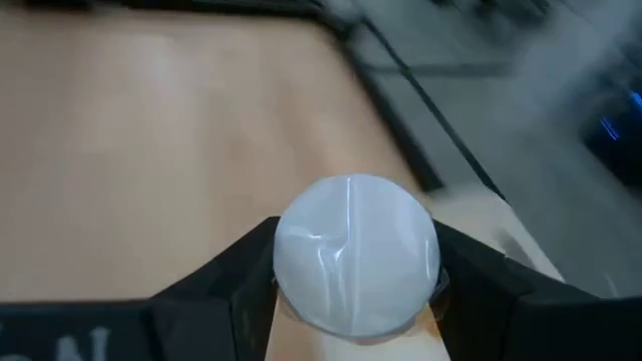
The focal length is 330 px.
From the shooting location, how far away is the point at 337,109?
440 mm

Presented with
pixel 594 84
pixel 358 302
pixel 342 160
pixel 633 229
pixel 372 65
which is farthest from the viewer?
pixel 594 84

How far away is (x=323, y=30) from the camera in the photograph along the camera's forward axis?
1.810ft

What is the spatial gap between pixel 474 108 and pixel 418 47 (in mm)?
679

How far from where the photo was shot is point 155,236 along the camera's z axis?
27.3cm

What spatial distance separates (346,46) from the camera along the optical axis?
0.532 metres

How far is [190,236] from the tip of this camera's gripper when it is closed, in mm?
215

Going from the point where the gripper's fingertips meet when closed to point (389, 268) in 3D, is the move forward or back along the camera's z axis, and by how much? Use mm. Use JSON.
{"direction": "back", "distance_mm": 22}

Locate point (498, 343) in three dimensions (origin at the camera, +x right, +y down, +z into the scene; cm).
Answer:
(3.6, 3.3, 6.4)

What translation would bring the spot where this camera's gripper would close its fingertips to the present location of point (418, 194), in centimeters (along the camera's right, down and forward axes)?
(10.9, 0.1, 28.0)

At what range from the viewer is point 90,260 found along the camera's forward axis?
24.8 cm

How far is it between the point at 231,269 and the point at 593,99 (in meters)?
3.034

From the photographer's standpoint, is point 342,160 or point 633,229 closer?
point 342,160

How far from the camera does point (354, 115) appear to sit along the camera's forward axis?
44.3cm

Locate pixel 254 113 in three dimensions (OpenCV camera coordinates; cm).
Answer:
(-8.0, -7.8, 39.1)

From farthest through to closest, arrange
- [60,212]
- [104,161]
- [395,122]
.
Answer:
[395,122] > [104,161] > [60,212]

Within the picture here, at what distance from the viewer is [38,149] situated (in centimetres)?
28.7

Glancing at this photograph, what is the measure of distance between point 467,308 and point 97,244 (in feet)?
0.923

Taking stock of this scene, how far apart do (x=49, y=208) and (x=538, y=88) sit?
330.4cm

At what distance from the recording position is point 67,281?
0.772 ft

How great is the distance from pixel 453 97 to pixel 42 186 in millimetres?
2402

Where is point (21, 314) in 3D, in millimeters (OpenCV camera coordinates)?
(-31, 14, 33)

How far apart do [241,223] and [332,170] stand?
124mm

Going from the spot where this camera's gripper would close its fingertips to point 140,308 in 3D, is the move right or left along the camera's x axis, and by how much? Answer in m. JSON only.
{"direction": "left", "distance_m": 0.031}

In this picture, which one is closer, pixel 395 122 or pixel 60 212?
pixel 60 212

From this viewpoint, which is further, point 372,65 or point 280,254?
point 372,65

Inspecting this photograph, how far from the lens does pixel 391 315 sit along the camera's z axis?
0.272 ft
